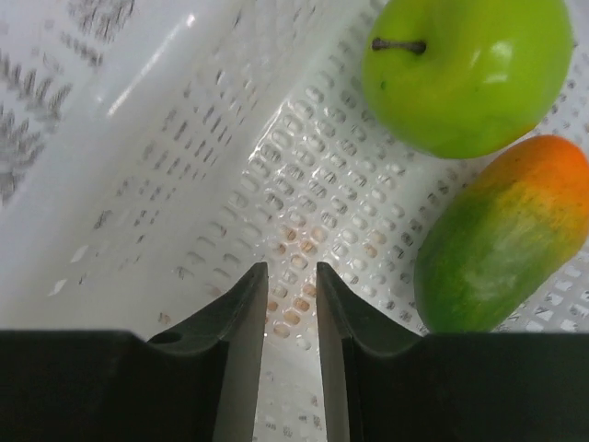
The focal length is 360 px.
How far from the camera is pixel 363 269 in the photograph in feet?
0.70

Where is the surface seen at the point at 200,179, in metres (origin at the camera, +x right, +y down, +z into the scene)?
(-0.048, -0.023, 0.183)

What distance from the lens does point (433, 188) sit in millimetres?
217

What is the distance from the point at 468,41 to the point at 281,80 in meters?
0.09

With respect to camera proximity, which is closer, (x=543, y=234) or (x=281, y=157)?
(x=543, y=234)

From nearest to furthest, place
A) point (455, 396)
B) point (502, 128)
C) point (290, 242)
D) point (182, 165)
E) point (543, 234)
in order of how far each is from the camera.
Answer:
point (455, 396), point (502, 128), point (543, 234), point (182, 165), point (290, 242)

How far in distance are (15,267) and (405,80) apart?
0.19 m

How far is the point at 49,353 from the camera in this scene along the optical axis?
3.3 cm

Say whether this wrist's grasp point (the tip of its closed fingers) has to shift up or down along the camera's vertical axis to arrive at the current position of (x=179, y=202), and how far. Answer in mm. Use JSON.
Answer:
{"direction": "up", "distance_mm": 31}

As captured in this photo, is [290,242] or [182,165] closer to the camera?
[182,165]

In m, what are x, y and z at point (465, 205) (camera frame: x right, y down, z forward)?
(0.082, -0.009, 0.173)

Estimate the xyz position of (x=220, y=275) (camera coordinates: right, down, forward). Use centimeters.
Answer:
(-4.0, 2.7, 19.5)

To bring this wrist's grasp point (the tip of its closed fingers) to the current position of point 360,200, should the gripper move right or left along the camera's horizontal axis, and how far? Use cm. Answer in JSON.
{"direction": "right", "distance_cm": 3.9}

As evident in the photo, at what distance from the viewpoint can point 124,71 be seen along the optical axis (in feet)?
0.55

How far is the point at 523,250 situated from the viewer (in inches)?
6.18

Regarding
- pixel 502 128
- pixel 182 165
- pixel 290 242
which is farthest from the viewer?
pixel 290 242

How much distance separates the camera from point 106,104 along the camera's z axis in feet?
0.55

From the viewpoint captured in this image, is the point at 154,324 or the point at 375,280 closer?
the point at 154,324

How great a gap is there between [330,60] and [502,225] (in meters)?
0.12

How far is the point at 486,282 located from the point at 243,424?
0.411ft

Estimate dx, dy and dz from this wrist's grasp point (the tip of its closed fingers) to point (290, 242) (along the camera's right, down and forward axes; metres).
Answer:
(-0.001, -0.009, 0.051)

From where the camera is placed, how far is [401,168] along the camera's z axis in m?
0.21

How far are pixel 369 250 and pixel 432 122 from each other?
0.308 feet

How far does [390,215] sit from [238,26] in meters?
0.13

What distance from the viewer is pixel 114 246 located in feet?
0.58

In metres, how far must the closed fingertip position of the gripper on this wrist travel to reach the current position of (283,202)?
0.06

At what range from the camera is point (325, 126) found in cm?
19.3
